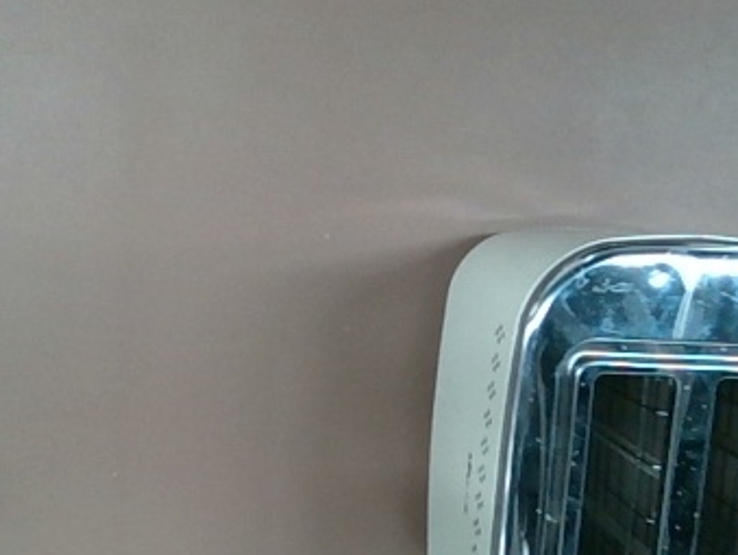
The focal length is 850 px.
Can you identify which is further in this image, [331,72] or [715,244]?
[331,72]

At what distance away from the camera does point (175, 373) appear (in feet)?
1.704

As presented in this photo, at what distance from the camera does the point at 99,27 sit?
0.499 metres

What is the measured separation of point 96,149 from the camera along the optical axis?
50.4cm

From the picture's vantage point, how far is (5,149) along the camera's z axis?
0.497 m

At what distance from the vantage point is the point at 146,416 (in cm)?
51.9

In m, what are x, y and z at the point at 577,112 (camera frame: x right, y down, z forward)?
(0.125, -0.100, 0.536)

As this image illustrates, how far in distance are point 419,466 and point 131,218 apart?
24.0cm

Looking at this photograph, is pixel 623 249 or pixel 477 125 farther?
pixel 477 125

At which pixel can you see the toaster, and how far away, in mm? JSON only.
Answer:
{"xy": [671, 503], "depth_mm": 366}

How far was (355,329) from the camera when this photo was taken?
20.88 inches

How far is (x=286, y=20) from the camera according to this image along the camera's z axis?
511 mm

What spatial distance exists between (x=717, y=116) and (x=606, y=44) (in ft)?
0.270

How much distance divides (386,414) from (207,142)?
203mm

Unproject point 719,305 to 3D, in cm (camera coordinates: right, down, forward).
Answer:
(14.3, 1.2, 36.1)

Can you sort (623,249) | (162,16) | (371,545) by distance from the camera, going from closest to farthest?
1. (623,249)
2. (162,16)
3. (371,545)

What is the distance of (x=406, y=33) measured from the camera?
52.0 cm

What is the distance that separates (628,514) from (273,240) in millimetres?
255
